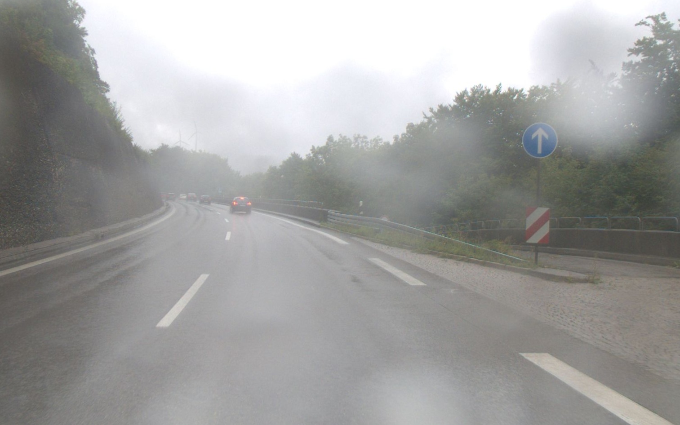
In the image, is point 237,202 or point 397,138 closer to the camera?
point 237,202

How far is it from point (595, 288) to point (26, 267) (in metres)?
12.4

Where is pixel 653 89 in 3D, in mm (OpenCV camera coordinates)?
(18192, -6845, 42687)

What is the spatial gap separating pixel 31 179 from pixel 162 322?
50.0 ft

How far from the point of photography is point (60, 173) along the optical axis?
2584cm

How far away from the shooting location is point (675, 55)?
142ft

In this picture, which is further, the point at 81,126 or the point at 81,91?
the point at 81,91

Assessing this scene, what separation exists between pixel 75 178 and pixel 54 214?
4.77m

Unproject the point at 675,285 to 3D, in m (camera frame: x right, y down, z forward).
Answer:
(6.41, 1.33, 14.12)

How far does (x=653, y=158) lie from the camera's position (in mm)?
34734

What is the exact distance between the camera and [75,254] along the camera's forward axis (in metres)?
19.4

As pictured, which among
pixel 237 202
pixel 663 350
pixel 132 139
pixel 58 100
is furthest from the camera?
pixel 237 202

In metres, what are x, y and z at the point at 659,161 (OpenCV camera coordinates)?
(14.95, -2.28, 34.47)

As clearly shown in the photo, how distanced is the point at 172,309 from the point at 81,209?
19.1 meters

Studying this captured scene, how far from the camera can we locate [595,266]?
1580 cm

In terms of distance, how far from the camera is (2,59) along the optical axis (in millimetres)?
22559

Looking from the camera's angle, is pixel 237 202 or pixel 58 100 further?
pixel 237 202

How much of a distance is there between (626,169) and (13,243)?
2657cm

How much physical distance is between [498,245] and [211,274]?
21.1 ft

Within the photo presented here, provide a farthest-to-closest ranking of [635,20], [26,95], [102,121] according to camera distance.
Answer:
[102,121] → [26,95] → [635,20]

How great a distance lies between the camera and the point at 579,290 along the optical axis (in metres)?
15.8

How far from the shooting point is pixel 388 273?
1558cm

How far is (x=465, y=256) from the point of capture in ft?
62.0
